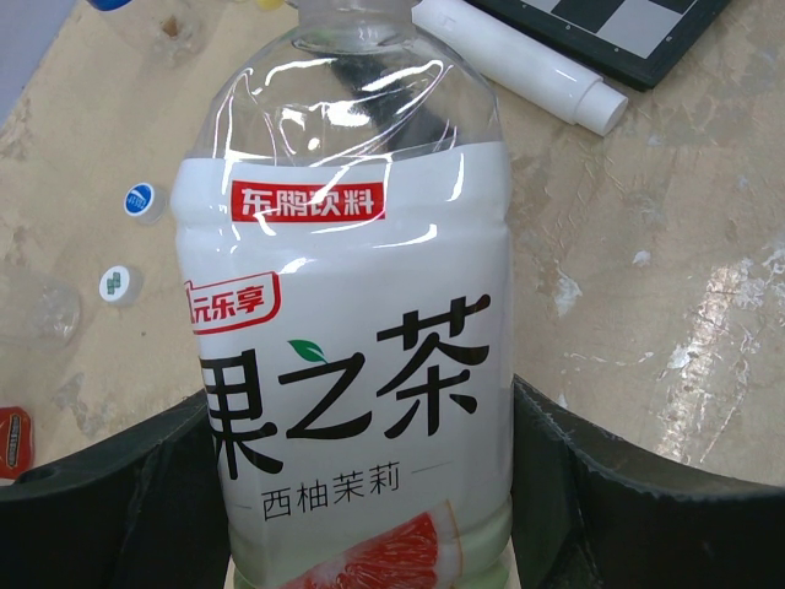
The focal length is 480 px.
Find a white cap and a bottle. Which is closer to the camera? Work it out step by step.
White cap: pixel (120, 282), depth: about 36.1 cm
Bottle: pixel (341, 190), depth: about 8.3 cm
Depths: 8.3 < 36.1
Closer: bottle
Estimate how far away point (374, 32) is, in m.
0.095
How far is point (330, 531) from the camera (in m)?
0.097
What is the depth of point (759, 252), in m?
0.258
